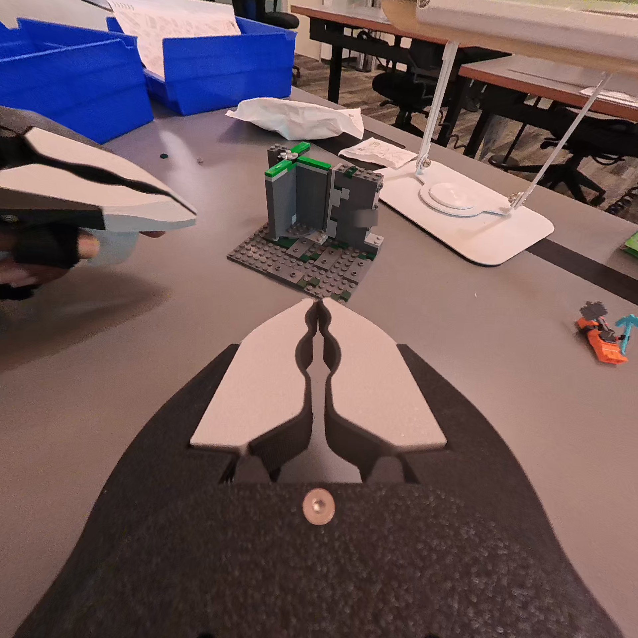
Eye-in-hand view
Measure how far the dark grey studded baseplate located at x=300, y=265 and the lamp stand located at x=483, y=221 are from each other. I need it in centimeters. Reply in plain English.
I get 24.6 cm.

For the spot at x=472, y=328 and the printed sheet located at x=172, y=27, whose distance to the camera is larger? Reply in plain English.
My answer is the printed sheet located at x=172, y=27.

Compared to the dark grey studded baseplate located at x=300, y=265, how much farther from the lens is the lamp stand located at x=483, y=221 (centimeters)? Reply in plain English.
Depth difference is 7.3 cm.

